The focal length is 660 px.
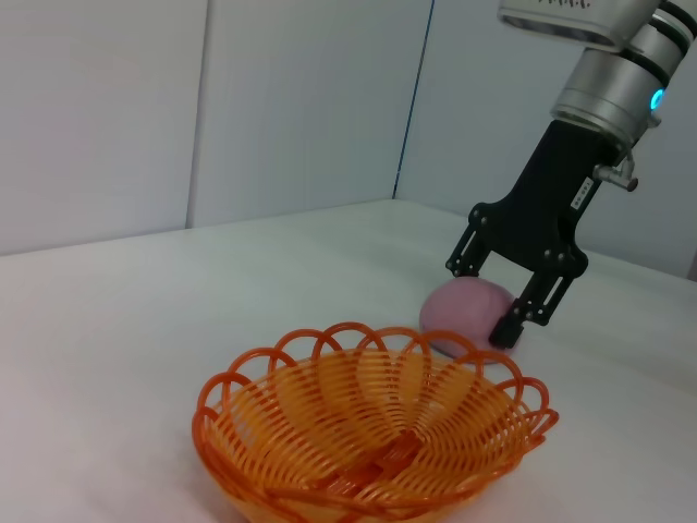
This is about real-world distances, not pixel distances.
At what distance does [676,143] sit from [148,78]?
601 millimetres

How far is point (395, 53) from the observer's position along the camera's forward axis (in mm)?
829

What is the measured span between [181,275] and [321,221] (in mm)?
271

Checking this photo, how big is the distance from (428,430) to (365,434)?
0.109ft

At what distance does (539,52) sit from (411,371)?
61.7cm

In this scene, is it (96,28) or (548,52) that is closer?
(96,28)

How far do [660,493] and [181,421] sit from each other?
0.25m

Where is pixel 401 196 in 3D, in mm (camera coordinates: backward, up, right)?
(-968, 99, 88)

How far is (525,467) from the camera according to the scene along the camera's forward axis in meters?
0.35

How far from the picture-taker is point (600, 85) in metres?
0.41

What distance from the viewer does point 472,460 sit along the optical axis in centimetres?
30.8

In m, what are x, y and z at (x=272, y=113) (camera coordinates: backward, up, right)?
(-0.665, 0.151, -0.068)

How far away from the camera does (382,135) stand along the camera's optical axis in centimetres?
86.9

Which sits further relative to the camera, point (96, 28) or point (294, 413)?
point (96, 28)

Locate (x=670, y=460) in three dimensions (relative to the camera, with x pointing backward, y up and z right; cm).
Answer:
(-38.3, -11.2, 18.8)

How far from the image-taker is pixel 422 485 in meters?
0.30

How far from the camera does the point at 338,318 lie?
48.6cm

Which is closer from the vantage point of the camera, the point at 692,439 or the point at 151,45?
the point at 692,439

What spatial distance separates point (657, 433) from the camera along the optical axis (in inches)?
16.16

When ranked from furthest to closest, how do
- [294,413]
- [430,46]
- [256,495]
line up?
[430,46] → [294,413] → [256,495]

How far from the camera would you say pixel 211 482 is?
0.968ft

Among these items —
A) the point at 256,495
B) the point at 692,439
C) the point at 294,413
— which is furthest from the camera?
the point at 692,439

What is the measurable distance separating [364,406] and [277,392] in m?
0.05
